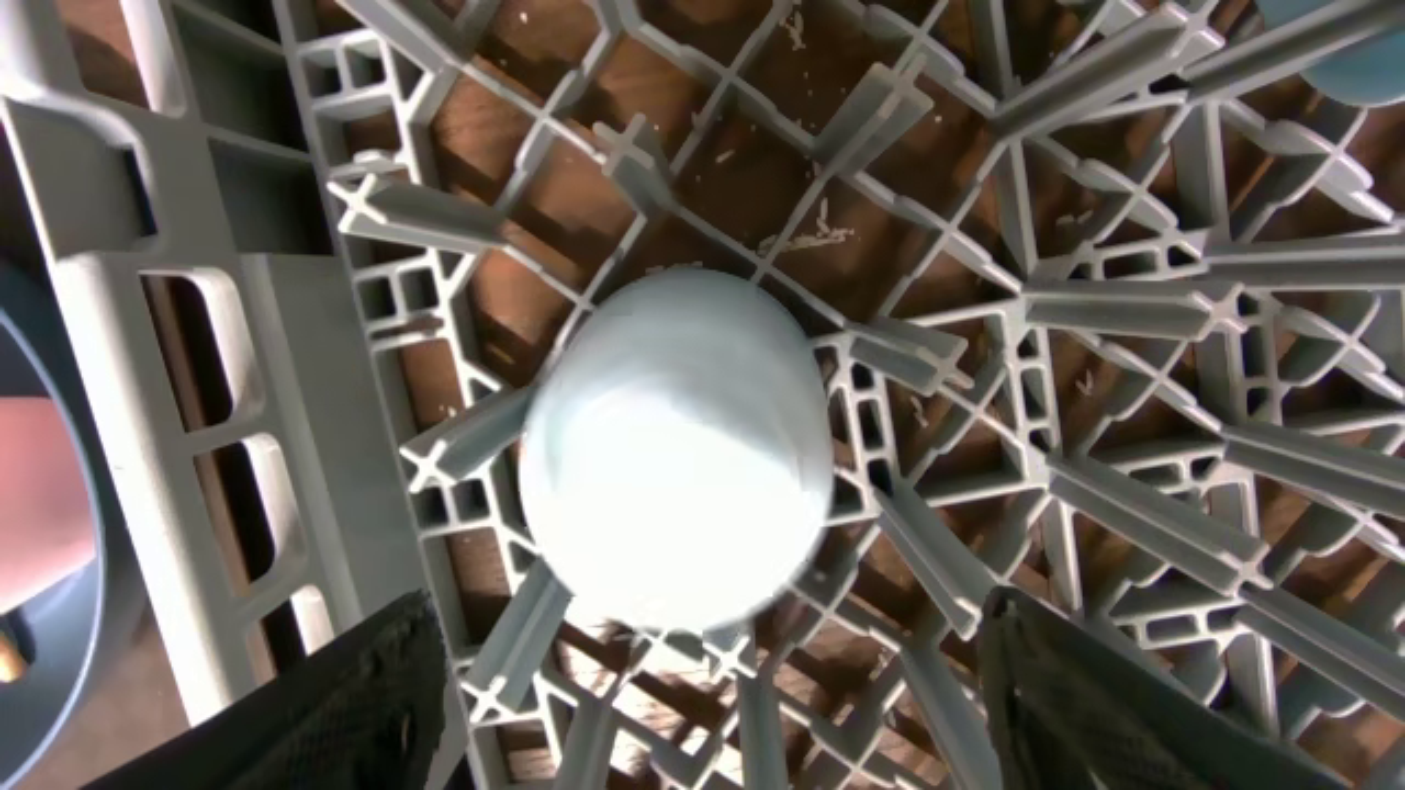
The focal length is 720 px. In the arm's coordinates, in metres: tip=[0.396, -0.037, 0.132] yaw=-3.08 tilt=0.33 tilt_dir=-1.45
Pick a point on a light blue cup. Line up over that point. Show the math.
Light blue cup: at (1357, 75)
Going straight down, the gripper lands at: (698, 578)
Gap right in the picture: about 0.142 m
Gap up in the picture: about 0.099 m
Picture right, in the arm's axes = (cos(yaw), sin(yaw)) = (cos(-3.08), sin(-3.08)) = (-0.998, -0.062)
Picture up, in the arm's axes = (-sin(yaw), cos(yaw)) = (0.062, -0.998)
Move = gap right * picture right + gap up * picture up = 0.142 * (-0.998, -0.062) + 0.099 * (0.062, -0.998) = (-0.136, -0.108) m
Goal = tip + move = (0.396, -0.037) + (-0.136, -0.108) = (0.260, -0.145) m
Distance to move = sqrt((-0.136)^2 + (-0.108)^2) = 0.174 m
Lined up to begin with (within 0.02 m)? 0.174 >= 0.02, so no
